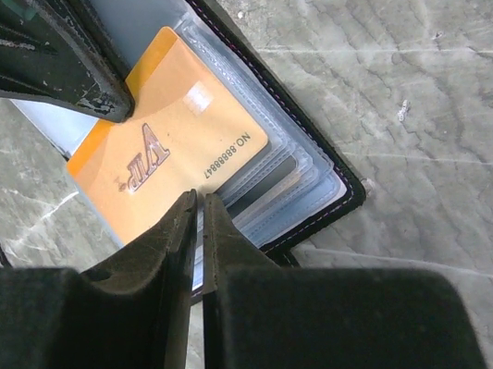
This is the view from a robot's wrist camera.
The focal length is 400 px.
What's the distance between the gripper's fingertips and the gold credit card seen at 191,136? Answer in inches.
0.9
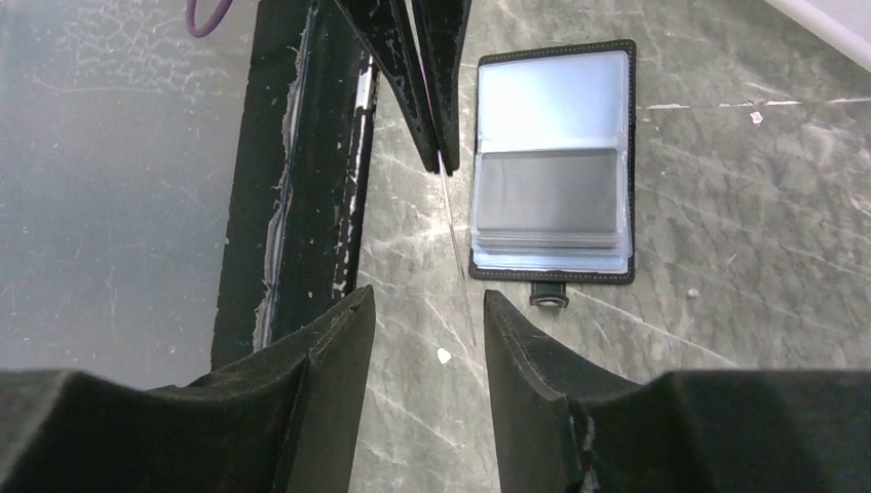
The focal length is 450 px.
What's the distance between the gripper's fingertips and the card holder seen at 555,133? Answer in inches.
7.1
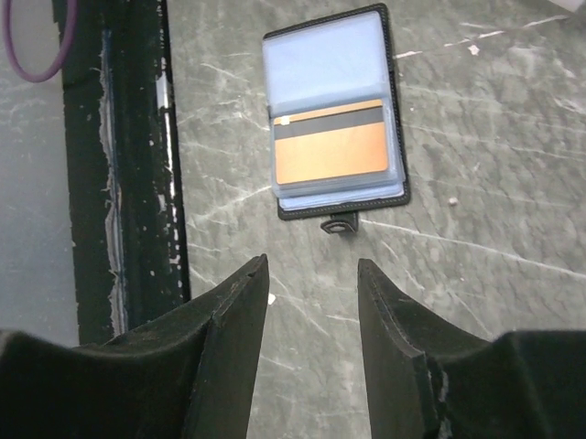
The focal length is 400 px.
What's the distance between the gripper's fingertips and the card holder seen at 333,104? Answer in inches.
7.2
